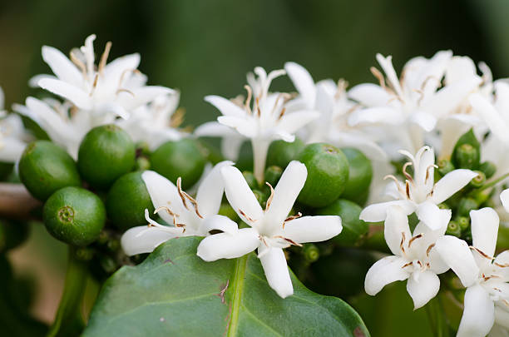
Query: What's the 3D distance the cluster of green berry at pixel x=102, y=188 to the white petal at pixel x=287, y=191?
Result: 48mm
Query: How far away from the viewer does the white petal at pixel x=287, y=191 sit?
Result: 185mm
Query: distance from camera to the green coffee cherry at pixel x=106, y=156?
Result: 202mm
